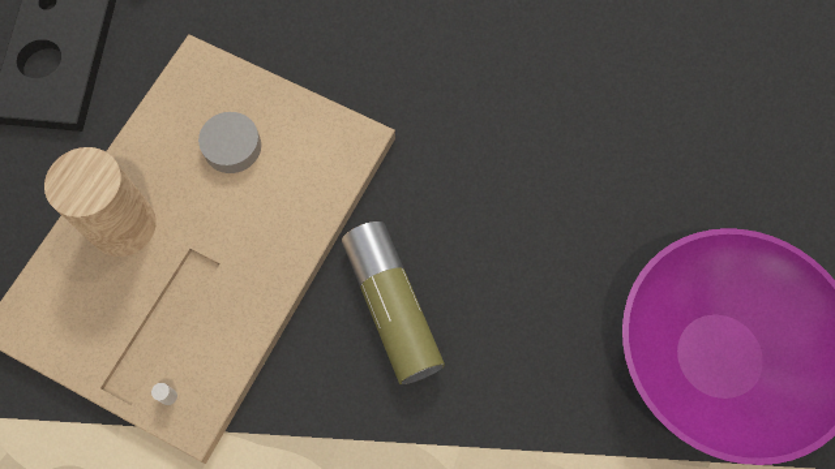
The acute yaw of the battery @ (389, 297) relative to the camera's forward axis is 22 degrees.
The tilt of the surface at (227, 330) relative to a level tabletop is 0 degrees.
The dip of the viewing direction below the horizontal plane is 70 degrees.
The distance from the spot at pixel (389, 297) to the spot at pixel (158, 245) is 109 mm.
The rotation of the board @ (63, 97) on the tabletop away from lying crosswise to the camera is 84 degrees.
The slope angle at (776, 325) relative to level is 39 degrees.
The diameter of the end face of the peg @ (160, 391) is 7 mm.
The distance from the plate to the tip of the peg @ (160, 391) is 13 mm.
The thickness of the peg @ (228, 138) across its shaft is 27 mm.
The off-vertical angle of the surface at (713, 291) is 51 degrees.
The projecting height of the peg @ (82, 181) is 50 mm.
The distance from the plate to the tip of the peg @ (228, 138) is 9 mm.
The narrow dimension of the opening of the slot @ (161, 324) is 16 mm.
